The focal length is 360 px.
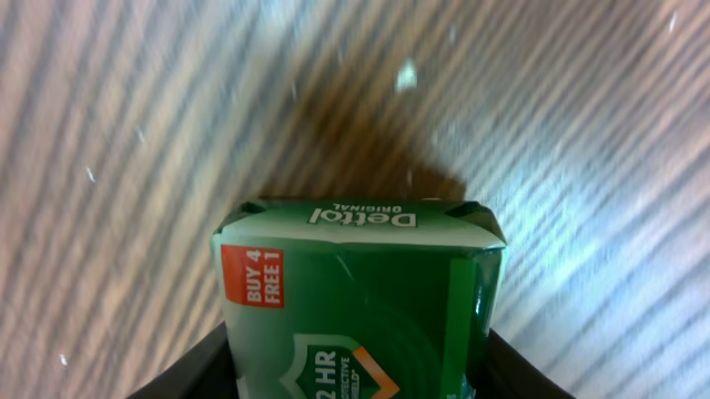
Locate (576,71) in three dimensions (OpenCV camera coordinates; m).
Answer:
(0.046, -0.026, 0.074)

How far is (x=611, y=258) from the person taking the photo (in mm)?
88

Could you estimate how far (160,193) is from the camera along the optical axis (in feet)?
0.290

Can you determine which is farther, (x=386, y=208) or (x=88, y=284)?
(x=88, y=284)

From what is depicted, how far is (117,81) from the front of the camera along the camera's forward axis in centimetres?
7.9

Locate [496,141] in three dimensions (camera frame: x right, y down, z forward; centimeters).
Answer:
(3.2, -1.3, 7.9)

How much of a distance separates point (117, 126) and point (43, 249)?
4.4 cm

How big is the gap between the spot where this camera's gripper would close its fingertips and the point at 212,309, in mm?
39

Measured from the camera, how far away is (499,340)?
72 mm

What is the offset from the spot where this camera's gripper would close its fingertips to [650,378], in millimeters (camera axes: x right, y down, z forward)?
(84, 16, 6)

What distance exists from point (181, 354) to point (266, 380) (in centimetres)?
5.2

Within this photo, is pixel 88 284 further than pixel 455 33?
Yes

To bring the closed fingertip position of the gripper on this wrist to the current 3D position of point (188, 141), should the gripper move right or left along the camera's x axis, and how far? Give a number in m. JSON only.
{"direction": "left", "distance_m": 0.038}

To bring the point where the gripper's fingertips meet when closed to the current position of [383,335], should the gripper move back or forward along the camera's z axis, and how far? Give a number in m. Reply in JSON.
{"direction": "back", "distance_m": 0.032}

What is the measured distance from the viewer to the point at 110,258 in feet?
0.314

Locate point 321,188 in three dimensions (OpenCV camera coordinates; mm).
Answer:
(-7, -2, 86)

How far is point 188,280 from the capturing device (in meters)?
0.097

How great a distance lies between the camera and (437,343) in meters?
0.063

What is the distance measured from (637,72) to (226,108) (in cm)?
8.7

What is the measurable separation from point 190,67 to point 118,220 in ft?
0.146

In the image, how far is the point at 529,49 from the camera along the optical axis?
0.238ft

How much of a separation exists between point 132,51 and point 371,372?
0.082 meters

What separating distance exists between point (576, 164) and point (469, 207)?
27 mm

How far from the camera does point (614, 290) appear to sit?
0.091 meters
